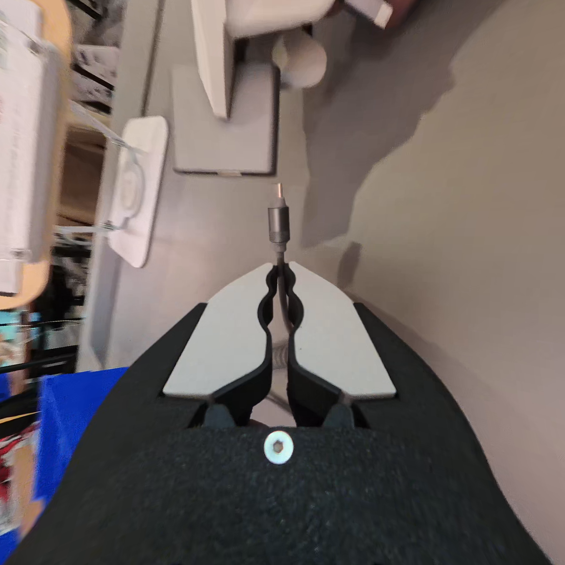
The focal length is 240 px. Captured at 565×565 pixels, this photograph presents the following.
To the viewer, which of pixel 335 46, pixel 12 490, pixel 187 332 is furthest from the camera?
pixel 12 490

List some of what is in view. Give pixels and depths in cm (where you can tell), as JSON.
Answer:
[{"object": "grey hub", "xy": [224, 122], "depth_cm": 12.3}, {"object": "grey USB cable", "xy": [283, 301]}, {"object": "silver metal-tipped usb cable", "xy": [278, 226]}, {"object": "white oval-lidded container", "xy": [139, 189], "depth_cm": 36.8}, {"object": "grey table", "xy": [458, 214], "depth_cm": 12.9}]

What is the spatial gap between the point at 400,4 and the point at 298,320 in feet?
0.560

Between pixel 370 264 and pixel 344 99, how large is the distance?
121mm

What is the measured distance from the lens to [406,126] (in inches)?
5.72

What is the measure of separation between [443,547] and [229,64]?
0.556 ft

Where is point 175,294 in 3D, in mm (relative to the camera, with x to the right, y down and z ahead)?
(-142, 15, 313)

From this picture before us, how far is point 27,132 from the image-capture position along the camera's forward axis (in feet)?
0.739

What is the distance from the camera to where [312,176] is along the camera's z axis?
18.6 cm

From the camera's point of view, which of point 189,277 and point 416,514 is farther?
point 189,277

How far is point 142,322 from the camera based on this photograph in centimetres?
37.2

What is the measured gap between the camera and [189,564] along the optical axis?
0.036 meters

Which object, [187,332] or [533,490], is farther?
[533,490]

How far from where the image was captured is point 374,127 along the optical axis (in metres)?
0.157

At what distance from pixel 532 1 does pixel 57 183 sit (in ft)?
1.293

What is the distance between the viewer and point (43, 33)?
223 mm

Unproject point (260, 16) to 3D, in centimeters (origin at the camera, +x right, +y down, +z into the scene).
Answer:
(-0.9, -11.1, 9.9)

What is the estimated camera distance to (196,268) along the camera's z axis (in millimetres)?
284
